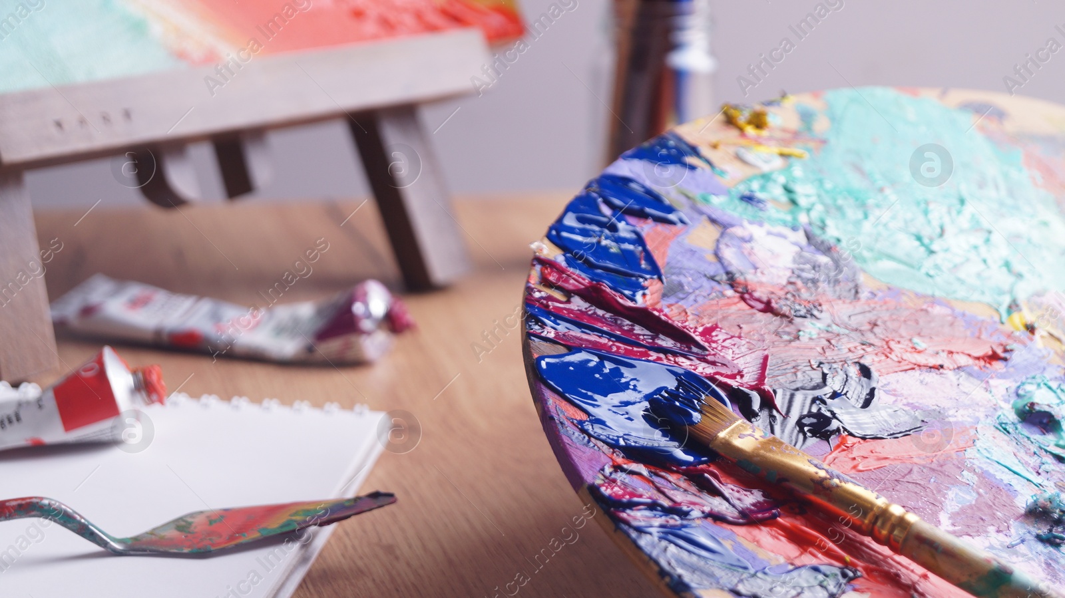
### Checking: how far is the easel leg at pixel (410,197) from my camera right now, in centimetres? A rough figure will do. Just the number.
41

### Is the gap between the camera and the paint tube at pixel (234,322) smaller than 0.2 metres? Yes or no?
No

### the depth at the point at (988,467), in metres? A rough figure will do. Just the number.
0.24

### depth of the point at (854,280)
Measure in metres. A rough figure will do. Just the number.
0.28

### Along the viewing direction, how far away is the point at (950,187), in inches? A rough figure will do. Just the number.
12

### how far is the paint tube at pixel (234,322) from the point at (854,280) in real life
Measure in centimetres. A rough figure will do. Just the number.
19

